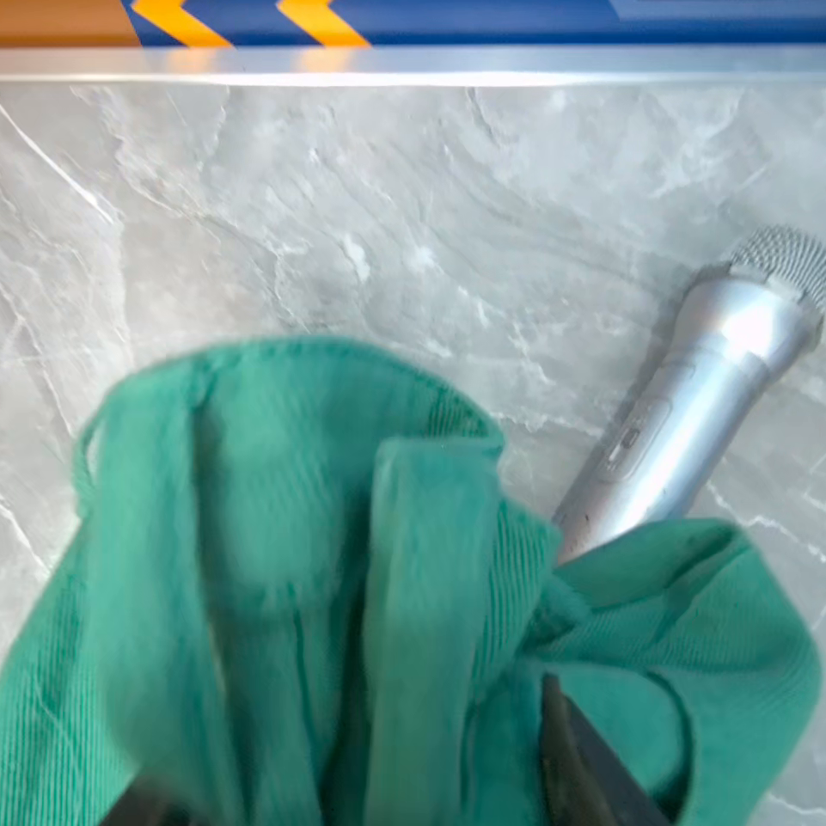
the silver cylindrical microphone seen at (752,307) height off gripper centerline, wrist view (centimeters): up by 1.9
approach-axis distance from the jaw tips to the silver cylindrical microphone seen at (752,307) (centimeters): 14.5
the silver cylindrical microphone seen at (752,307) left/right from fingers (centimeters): right by 13.6
